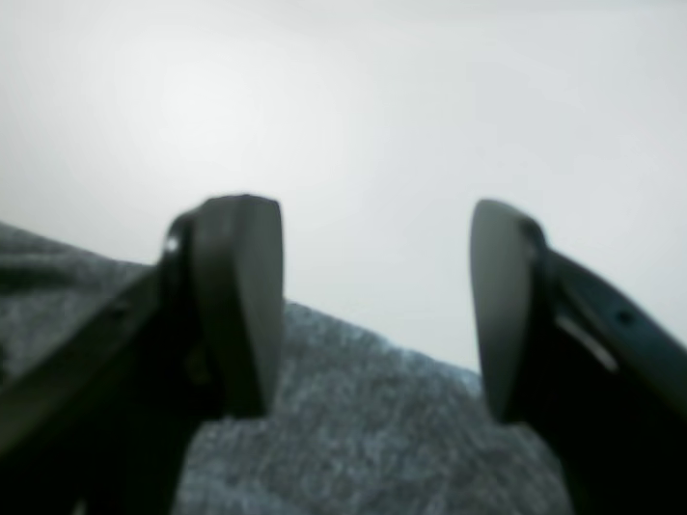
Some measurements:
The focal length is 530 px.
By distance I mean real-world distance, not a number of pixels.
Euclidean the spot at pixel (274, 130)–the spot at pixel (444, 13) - 3.9 inches
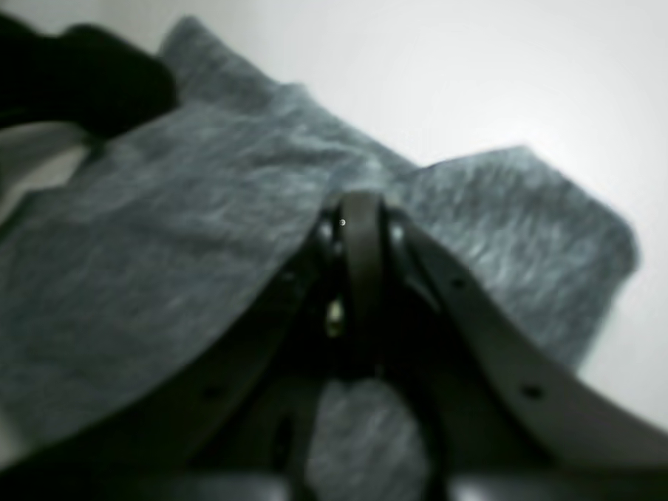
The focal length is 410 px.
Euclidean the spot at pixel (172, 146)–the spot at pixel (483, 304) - 7.0 inches
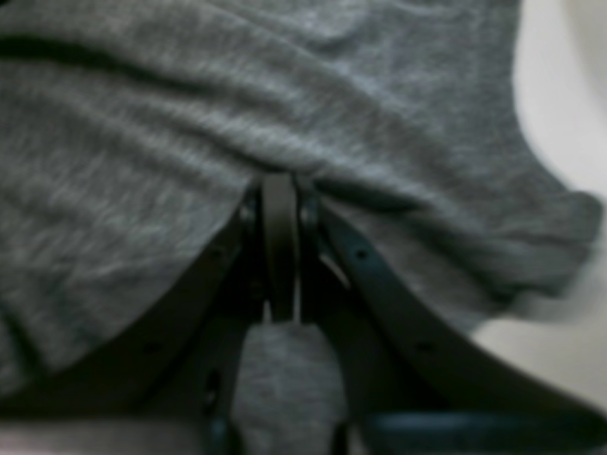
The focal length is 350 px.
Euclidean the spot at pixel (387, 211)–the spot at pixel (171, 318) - 4.6 inches
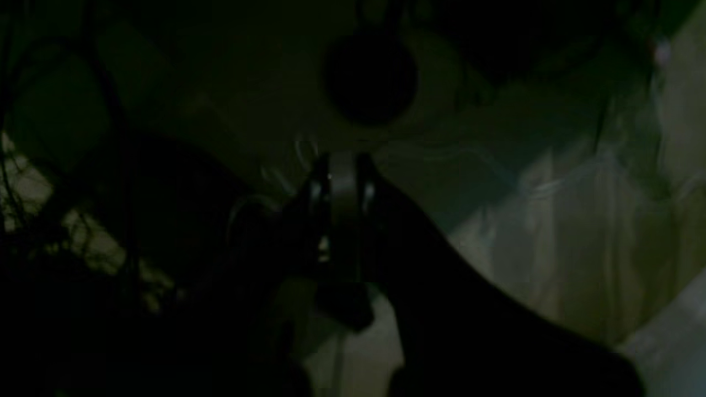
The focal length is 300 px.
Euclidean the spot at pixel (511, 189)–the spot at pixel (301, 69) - 12.1 inches
